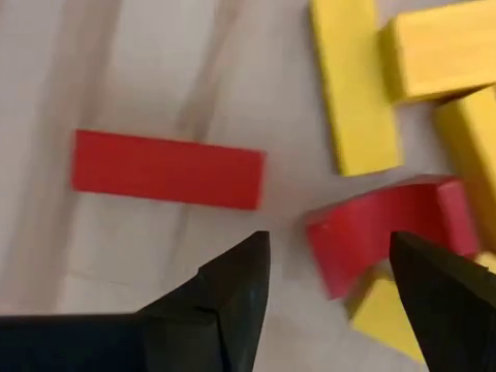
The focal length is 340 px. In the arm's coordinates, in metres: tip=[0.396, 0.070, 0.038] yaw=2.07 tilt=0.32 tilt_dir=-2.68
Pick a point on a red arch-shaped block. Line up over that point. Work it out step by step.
Red arch-shaped block: pixel (367, 227)
Spot straight below the gripper: (327, 237)
Error right in the image ~ 0.018 m
Error up in the image ~ 0.002 m
Image right, in the arm's axes = (cos(yaw), sin(yaw)) = (cos(2.07), sin(2.07)) = (-0.479, 0.878)
Image up, in the arm's axes = (-sin(yaw), cos(yaw)) = (-0.878, -0.479)
Move = error right * image right + error up * image up = 0.018 * (-0.479, 0.878) + 0.002 * (-0.878, -0.479) = (-0.010, 0.015) m
Target = tip + move = (0.396, 0.070) + (-0.010, 0.015) = (0.386, 0.085) m
Distance to move = sqrt((-0.010)**2 + 0.015**2) = 0.018 m
Lined up before the move (within 0.02 m)? 0.018 < 0.02, so yes
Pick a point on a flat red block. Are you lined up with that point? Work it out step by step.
Flat red block: pixel (164, 169)
Spot straight below the gripper: (327, 237)
Error right in the image ~ -0.063 m
Error up in the image ~ 0.024 m
Image right, in the arm's axes = (cos(yaw), sin(yaw)) = (cos(2.07), sin(2.07)) = (-0.479, 0.878)
Image up, in the arm's axes = (-sin(yaw), cos(yaw)) = (-0.878, -0.479)
Move = error right * image right + error up * image up = -0.063 * (-0.479, 0.878) + 0.024 * (-0.878, -0.479) = (0.009, -0.067) m
Target = tip + move = (0.396, 0.070) + (0.009, -0.067) = (0.405, 0.003) m
Distance to move = sqrt(0.009**2 + (-0.067)**2) = 0.068 m
Lined up (within 0.02 m)? 0.068 >= 0.02, so no
